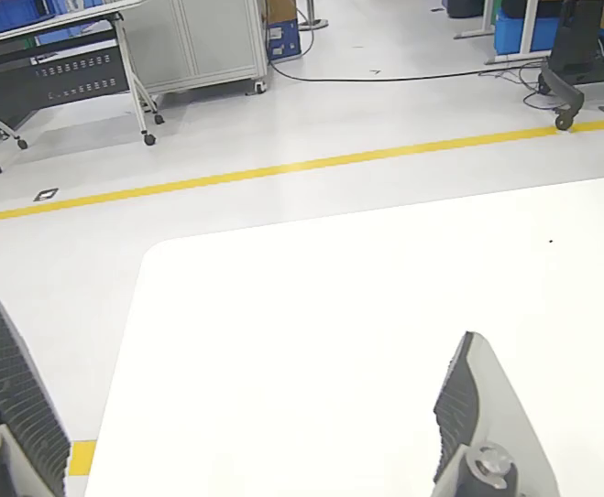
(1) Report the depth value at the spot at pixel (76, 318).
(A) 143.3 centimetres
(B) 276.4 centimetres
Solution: A
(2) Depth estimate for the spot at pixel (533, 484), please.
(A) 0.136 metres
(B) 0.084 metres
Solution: B
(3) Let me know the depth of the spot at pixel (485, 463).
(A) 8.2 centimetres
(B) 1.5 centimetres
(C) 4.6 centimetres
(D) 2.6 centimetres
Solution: A
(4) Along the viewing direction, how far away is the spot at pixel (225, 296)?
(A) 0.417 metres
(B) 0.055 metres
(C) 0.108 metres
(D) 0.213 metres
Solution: A
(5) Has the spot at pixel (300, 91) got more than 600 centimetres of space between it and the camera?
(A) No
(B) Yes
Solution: A
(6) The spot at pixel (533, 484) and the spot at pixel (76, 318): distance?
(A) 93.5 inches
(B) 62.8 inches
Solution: B
